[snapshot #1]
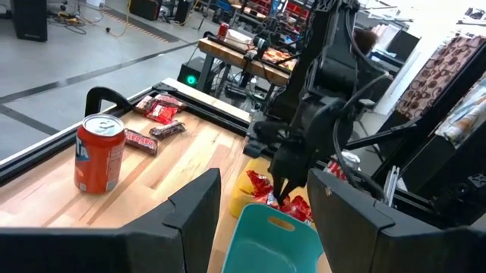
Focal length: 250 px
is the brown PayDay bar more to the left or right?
left
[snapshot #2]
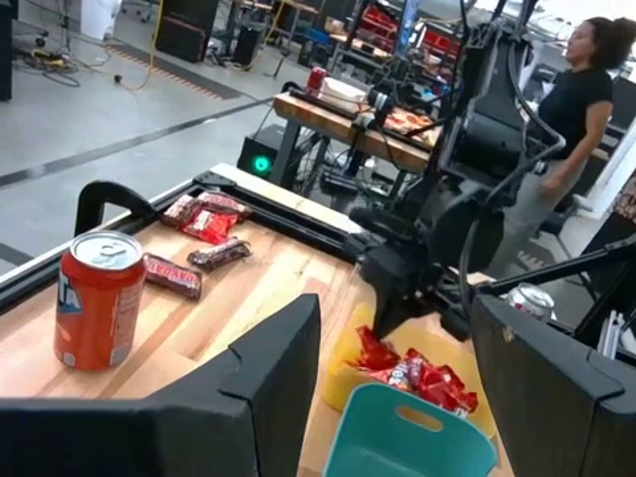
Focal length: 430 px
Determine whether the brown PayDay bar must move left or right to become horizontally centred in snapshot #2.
right
